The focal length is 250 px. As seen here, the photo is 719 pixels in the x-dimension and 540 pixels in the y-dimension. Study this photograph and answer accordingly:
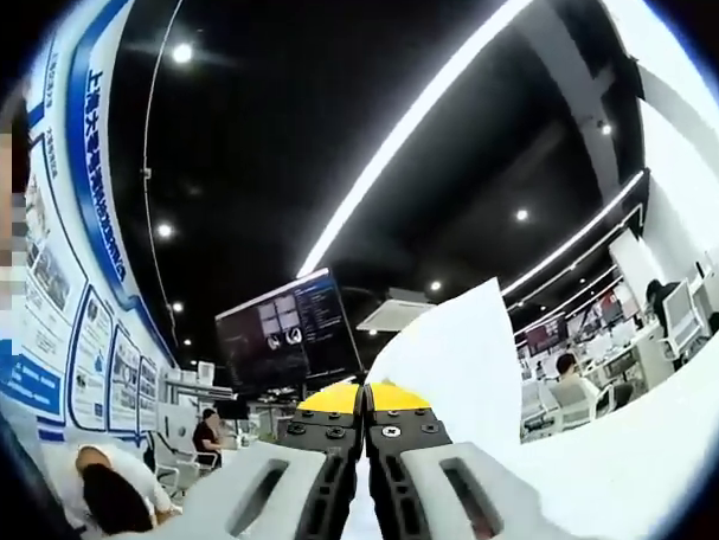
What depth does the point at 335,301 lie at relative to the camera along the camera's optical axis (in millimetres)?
788

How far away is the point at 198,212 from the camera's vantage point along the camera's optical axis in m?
2.22

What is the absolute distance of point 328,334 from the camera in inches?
30.36

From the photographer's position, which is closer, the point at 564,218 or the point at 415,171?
the point at 415,171

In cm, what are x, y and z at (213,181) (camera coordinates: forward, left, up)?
(200.5, 140.6, 85.3)

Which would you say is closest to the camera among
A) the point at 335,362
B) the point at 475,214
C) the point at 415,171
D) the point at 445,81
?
the point at 335,362

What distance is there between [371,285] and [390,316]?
53.0 centimetres

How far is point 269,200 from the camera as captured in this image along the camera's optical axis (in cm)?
229.7

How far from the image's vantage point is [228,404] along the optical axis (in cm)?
374.8

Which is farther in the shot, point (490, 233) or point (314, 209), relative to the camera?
point (490, 233)

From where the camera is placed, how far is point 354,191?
1.75 meters

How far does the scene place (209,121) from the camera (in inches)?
60.26

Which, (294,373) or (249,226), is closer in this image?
(294,373)

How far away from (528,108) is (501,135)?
44.8cm

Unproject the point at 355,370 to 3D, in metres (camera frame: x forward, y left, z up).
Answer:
(0.735, 0.012, -0.312)

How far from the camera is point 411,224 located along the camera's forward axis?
9.168ft

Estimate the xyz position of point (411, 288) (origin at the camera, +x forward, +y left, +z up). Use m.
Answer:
(3.810, -0.807, -0.284)

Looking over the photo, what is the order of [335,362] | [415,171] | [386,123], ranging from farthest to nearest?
1. [415,171]
2. [386,123]
3. [335,362]

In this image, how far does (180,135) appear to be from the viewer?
1.54m

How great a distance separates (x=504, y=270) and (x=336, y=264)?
9.293 feet

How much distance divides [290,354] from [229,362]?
32.6 cm

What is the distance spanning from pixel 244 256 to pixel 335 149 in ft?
5.56

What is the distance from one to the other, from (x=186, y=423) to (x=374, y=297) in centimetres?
365.3
